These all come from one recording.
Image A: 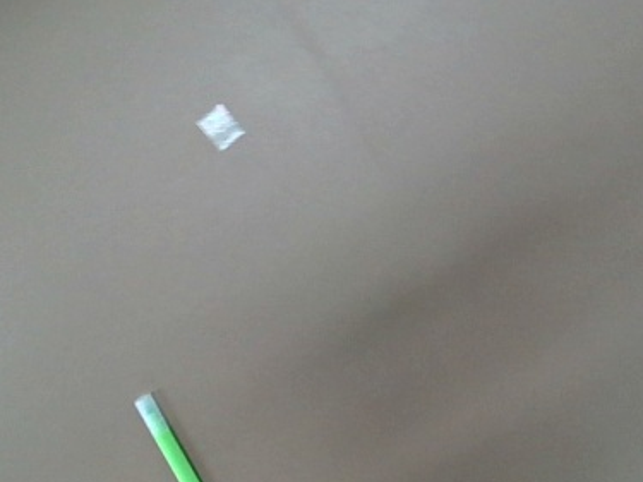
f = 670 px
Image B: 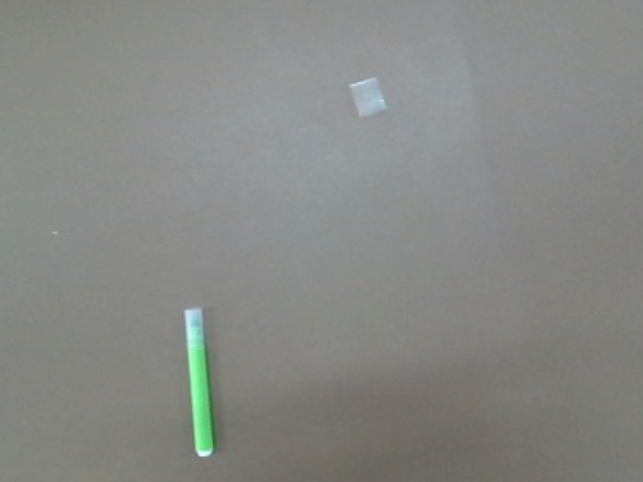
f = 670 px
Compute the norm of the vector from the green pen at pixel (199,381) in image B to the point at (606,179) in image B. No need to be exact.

40cm.

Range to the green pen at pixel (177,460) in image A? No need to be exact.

59cm.

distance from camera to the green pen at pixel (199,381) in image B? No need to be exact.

59cm.

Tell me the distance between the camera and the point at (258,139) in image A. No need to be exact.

54cm.

